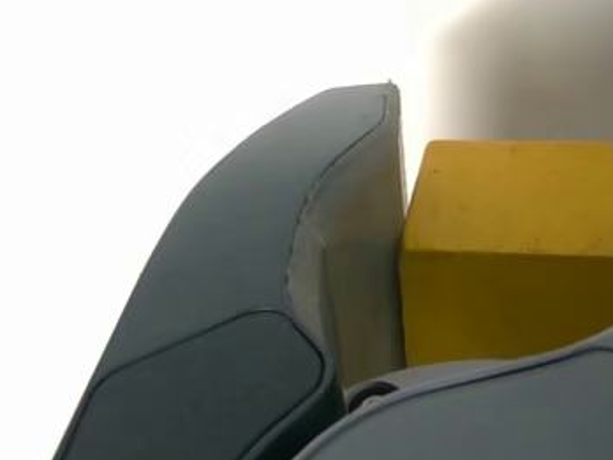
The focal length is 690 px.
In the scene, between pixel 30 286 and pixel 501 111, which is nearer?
pixel 501 111

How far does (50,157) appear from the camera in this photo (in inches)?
10.00

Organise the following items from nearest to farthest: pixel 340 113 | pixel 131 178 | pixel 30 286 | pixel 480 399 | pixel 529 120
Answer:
pixel 480 399 < pixel 340 113 < pixel 529 120 < pixel 131 178 < pixel 30 286

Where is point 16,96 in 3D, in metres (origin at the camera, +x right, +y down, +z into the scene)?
(-0.097, -0.046, 0.243)

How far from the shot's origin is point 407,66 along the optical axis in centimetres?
20.4

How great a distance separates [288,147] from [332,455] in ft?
0.165

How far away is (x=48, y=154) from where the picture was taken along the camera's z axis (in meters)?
0.253

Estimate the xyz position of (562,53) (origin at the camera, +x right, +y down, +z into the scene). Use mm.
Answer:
(75, -51, 190)

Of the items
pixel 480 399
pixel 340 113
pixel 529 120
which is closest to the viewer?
pixel 480 399

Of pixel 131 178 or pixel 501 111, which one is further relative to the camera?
pixel 131 178

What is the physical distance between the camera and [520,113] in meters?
0.203

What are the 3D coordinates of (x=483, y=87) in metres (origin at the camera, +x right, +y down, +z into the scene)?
(0.054, -0.043, 0.201)

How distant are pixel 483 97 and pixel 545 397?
15.8cm

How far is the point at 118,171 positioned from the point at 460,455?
21.2cm

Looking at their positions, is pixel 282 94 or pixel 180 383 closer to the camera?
pixel 180 383

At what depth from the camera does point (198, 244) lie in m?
0.087

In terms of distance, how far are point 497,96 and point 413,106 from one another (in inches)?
1.04

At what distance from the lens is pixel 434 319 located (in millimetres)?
120

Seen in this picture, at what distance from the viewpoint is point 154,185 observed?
9.85 inches

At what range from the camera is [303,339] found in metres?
0.074

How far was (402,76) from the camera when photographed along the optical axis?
206mm

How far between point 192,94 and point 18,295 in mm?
125
